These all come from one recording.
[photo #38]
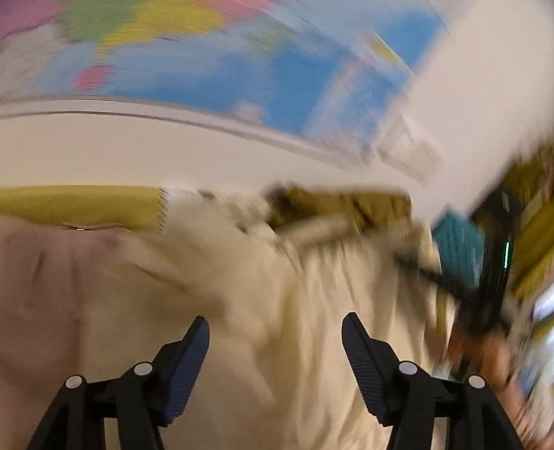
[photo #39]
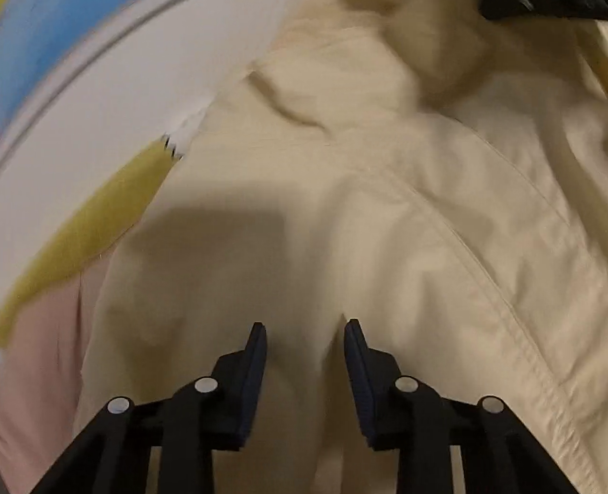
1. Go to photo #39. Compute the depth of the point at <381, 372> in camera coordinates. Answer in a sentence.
The estimated depth of the point at <381, 372> from the camera is 75 millimeters.
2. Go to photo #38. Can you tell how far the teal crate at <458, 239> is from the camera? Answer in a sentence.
The estimated depth of the teal crate at <458, 239> from the camera is 747 millimeters.
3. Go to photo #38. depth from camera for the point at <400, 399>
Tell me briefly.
The camera depth at the point at <400, 399> is 57 millimeters.
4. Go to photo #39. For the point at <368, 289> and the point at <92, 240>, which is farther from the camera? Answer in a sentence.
Of the point at <368, 289> and the point at <92, 240>, the one with the larger depth is the point at <92, 240>.
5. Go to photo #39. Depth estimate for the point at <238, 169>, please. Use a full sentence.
The camera's distance to the point at <238, 169> comes out to 131 millimeters.
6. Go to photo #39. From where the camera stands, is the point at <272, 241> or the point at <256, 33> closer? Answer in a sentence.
From the camera's viewpoint, the closer of the point at <272, 241> and the point at <256, 33> is the point at <272, 241>.
